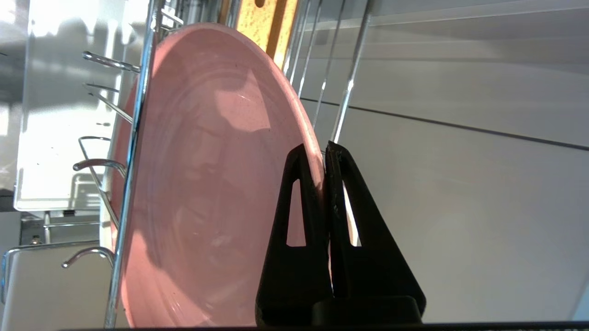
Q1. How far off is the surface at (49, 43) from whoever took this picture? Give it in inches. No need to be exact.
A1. About 17 inches.

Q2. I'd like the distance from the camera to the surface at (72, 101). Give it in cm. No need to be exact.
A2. About 45 centimeters.

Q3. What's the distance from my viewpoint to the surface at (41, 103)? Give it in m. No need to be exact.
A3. About 0.43 meters.

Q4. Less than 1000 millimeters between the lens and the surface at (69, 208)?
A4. Yes.

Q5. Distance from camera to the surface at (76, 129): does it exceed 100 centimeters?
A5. No.

